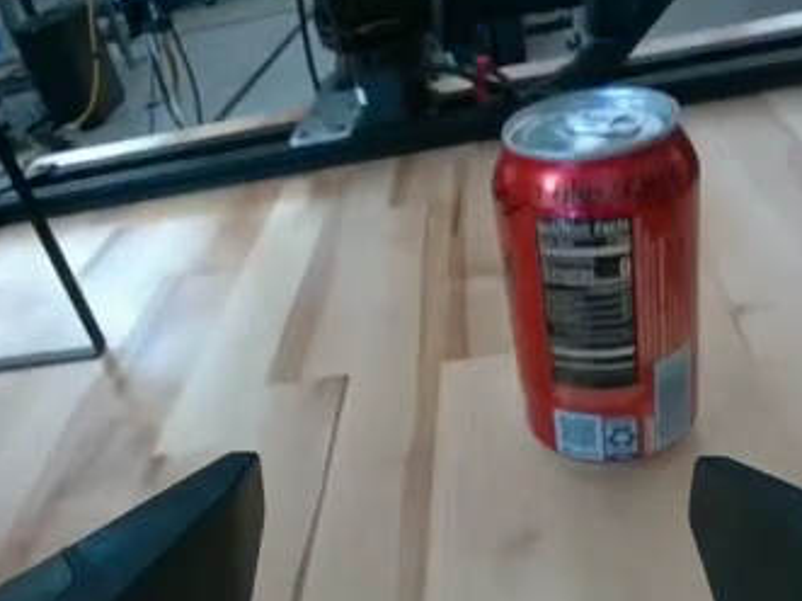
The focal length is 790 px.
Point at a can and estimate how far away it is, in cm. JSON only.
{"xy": [597, 182], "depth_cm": 22.2}
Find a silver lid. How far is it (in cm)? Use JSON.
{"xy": [597, 124], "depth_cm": 23.6}
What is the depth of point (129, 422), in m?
0.38
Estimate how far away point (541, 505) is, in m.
0.28
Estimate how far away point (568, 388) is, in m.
0.26
